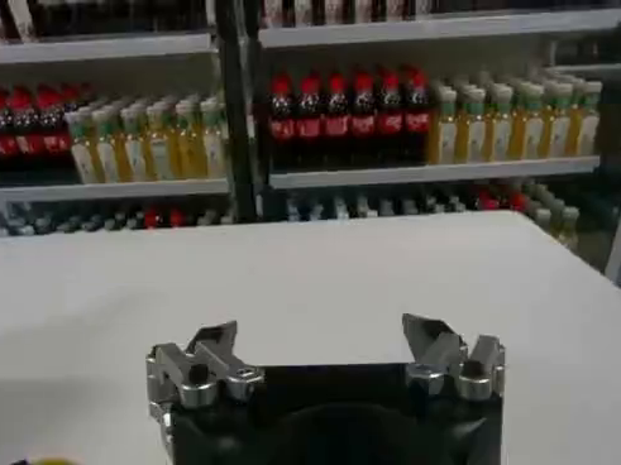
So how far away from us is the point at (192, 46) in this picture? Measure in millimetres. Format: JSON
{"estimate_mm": 1032}
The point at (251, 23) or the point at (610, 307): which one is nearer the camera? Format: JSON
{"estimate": "point at (610, 307)"}
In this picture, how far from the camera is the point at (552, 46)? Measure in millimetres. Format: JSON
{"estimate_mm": 1323}
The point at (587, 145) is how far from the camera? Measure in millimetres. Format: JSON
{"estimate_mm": 1107}
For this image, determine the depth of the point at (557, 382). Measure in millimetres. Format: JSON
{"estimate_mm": 336}
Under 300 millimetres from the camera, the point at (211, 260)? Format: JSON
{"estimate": false}
